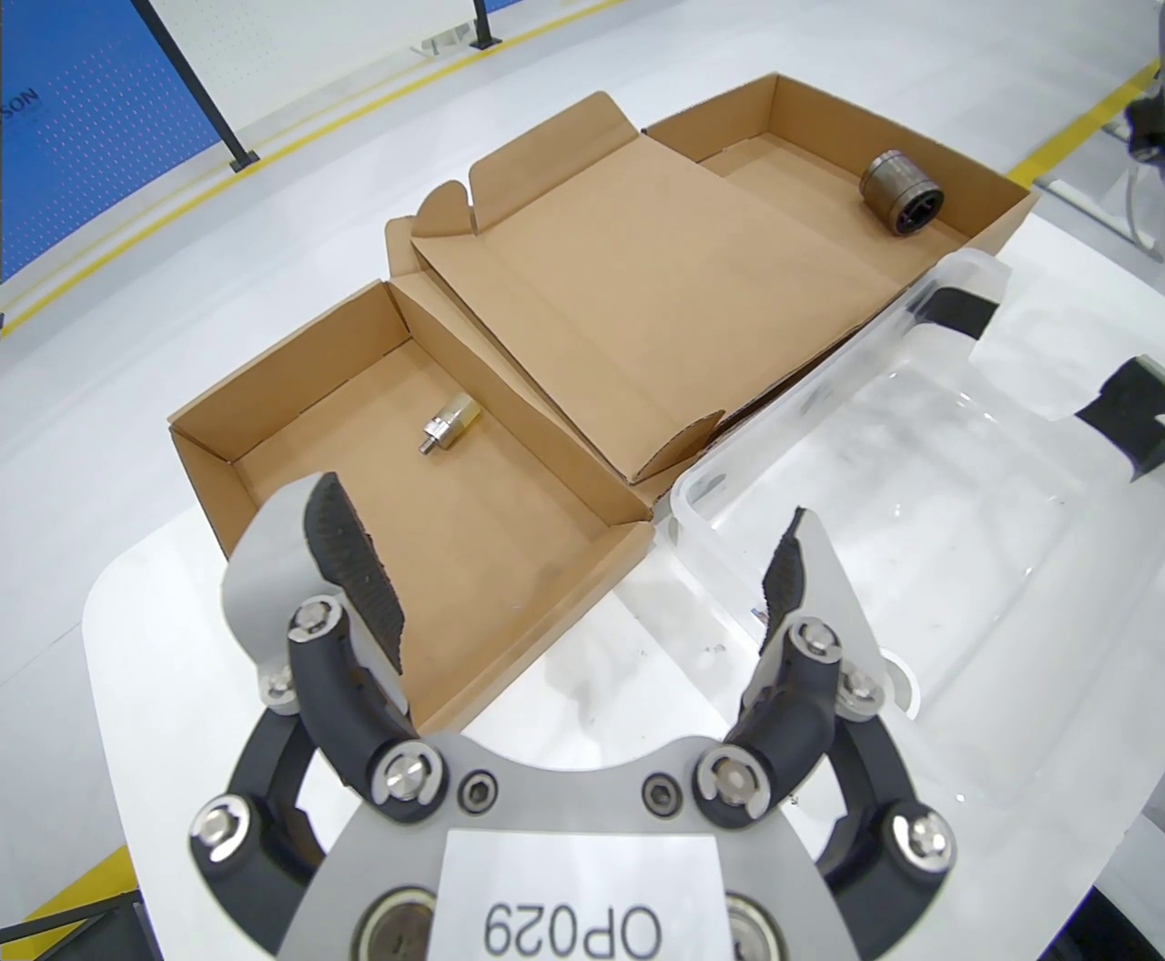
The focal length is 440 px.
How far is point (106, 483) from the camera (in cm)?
128.6
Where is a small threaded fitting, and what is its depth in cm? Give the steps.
Pixel: (450, 421)
Endpoints: (420, 452), (473, 399)
Size in the image = √((473 - 420)² + (452 - 399)²) = 75 px
Real size ≈ 6.1 cm
Depth = focal length · real size / size in the image = 440 · 6.1 / 75 = 35.8 cm
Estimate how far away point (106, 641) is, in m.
0.327
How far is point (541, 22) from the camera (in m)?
2.334
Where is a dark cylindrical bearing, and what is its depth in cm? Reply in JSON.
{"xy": [899, 193], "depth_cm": 39.9}
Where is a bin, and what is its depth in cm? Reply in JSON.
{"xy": [911, 471], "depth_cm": 31.8}
